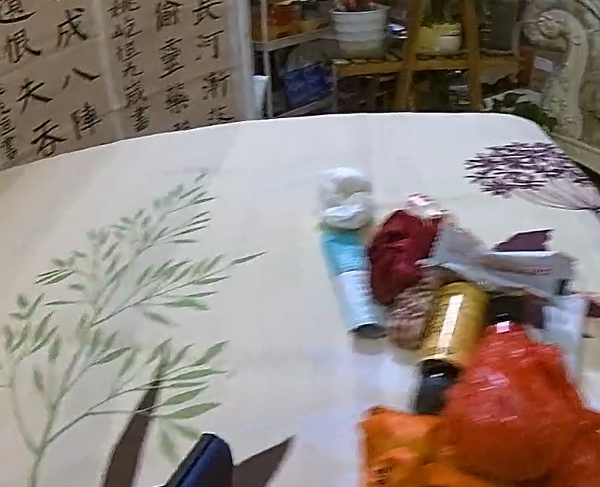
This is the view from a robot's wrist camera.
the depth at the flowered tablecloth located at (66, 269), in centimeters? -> That's 32.2 cm.
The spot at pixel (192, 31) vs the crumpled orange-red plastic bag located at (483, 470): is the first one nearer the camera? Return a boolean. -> false
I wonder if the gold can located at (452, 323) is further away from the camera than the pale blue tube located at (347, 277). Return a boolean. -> false
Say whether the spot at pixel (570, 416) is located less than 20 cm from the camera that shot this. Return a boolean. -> true
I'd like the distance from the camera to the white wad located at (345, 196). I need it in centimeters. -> 30.2 cm.
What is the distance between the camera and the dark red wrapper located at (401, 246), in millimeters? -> Roughly 247 mm from the viewpoint.
